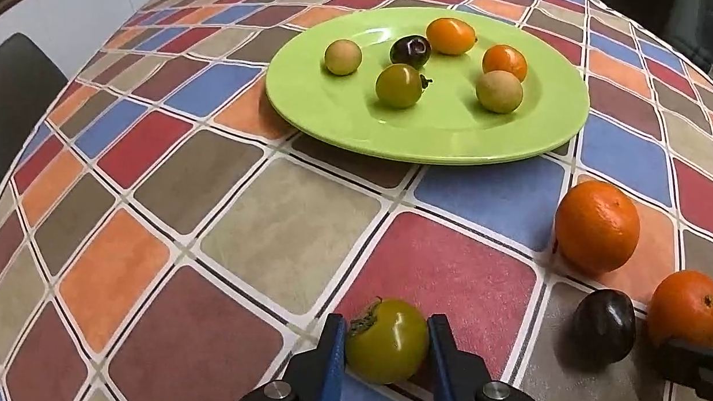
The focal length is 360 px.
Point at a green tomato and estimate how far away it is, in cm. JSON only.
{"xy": [388, 343], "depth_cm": 10.3}
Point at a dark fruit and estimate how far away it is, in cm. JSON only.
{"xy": [413, 49], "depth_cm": 21.7}
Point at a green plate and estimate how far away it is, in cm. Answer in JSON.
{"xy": [446, 129], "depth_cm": 18.0}
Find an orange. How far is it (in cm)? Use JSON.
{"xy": [596, 226], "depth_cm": 12.1}
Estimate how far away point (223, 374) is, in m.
0.119
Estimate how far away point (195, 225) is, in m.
0.161
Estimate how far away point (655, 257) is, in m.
0.145
